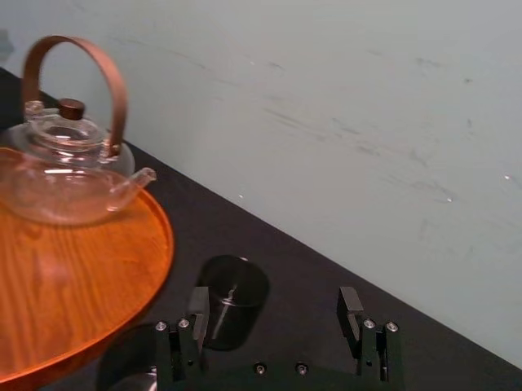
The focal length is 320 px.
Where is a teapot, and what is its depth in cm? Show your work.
Position in the image: (68, 167)
Edge pixels: (77, 37), (77, 224)
Size in the image = 224 - 37 = 187 px
Actual size ≈ 18.7 cm
Depth = focal length · actual size / size in the image = 320 · 18.7 / 187 = 32.0 cm
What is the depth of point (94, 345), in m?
0.234
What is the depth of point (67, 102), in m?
0.335
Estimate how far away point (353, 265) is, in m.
0.478
